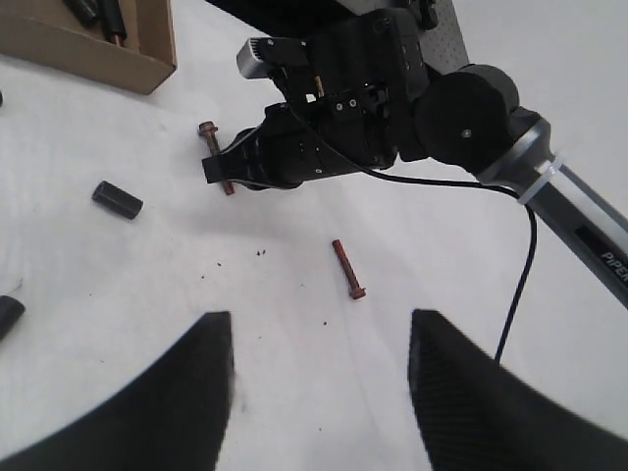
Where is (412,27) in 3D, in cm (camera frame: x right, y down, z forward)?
(6.6, -12.6, 32.9)

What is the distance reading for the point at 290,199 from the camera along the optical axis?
21.18 inches

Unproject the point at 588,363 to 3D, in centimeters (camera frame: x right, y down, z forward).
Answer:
(42.5, 23.1, 76.0)

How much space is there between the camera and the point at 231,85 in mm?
530

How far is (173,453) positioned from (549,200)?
0.29 m

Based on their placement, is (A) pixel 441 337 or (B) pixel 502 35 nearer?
(A) pixel 441 337

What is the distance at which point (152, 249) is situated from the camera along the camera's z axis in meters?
0.40

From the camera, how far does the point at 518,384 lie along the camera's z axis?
0.08 metres

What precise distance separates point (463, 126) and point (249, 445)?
303 mm

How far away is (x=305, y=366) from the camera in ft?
1.55

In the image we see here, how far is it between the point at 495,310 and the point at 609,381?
0.19 meters

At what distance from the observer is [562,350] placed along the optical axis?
0.79 meters

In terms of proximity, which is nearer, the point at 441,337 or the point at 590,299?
the point at 441,337

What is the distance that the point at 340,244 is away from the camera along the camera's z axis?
22.18 inches

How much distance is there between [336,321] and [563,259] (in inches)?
18.81

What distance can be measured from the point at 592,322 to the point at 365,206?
1.395 ft

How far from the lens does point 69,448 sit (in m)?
0.07

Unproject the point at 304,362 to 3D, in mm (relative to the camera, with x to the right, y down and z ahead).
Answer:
(-10, 145, 475)

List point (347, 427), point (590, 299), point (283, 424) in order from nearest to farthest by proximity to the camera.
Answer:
point (283, 424) → point (347, 427) → point (590, 299)

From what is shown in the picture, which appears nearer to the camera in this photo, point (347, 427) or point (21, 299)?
point (21, 299)

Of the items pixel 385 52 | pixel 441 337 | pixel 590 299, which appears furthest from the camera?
pixel 590 299

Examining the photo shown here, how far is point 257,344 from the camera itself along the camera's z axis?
440 mm

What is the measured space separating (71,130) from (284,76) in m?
0.17
